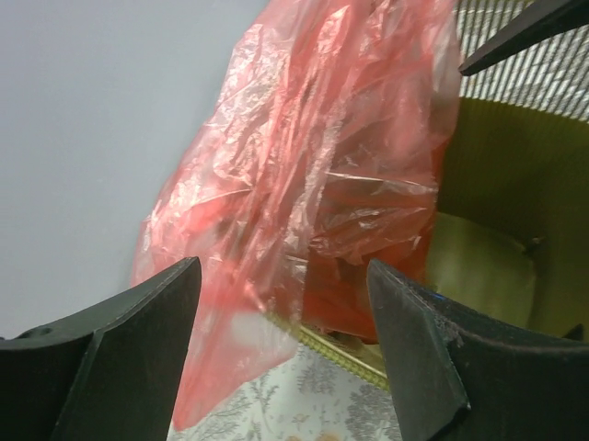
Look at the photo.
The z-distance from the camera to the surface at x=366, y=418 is 15.6in.
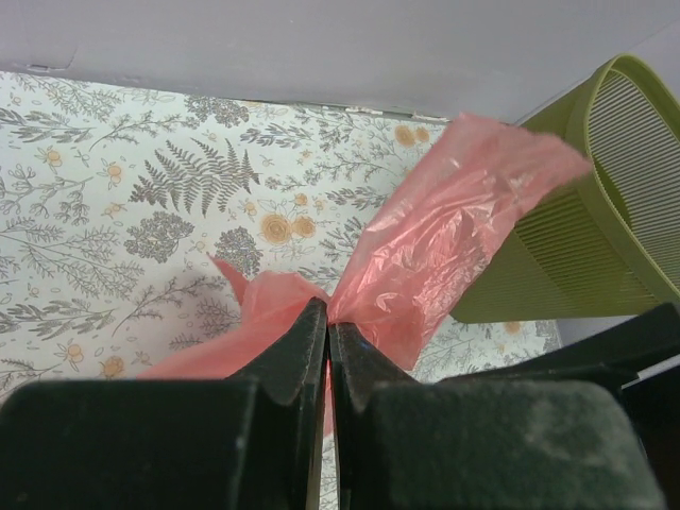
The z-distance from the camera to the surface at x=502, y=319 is 22.7in.
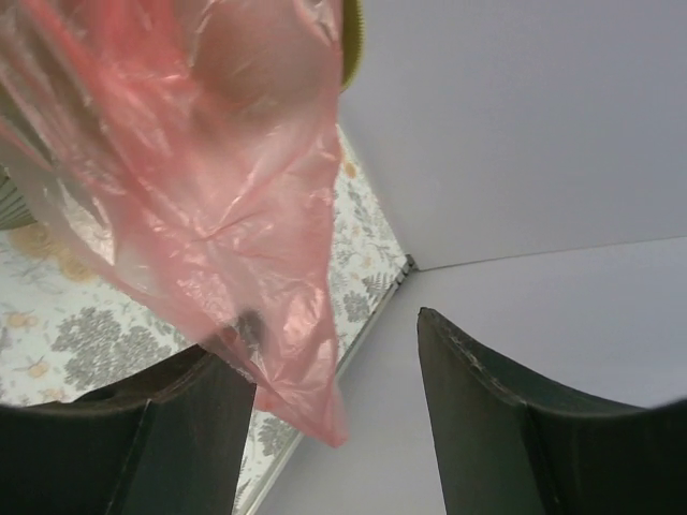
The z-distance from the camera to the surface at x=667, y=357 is 17.9in.
